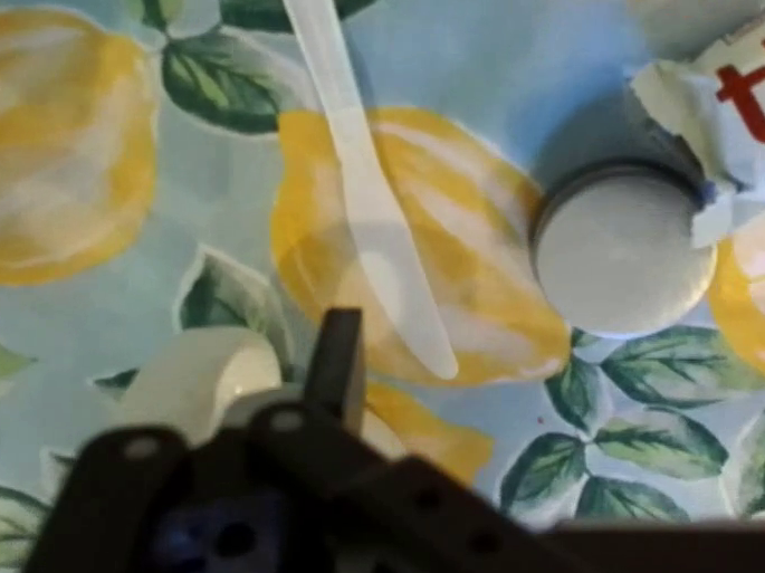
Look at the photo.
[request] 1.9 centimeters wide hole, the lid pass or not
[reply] no
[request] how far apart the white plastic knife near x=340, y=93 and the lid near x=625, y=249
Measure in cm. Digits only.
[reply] 7.7
